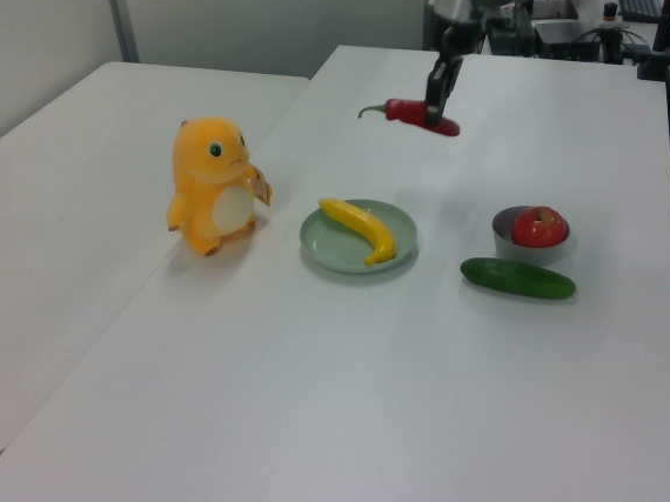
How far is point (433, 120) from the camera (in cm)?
120.9
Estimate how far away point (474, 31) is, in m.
1.119
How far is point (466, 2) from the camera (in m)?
1.083
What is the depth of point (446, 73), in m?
1.152
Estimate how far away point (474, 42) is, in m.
1.135
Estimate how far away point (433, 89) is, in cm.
115.3
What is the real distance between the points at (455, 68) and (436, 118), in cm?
9.0
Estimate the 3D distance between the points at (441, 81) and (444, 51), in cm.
5.0
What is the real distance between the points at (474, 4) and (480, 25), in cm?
5.9
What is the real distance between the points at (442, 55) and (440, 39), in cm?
2.6
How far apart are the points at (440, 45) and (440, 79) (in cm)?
5.5
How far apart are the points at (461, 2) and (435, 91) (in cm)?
14.0
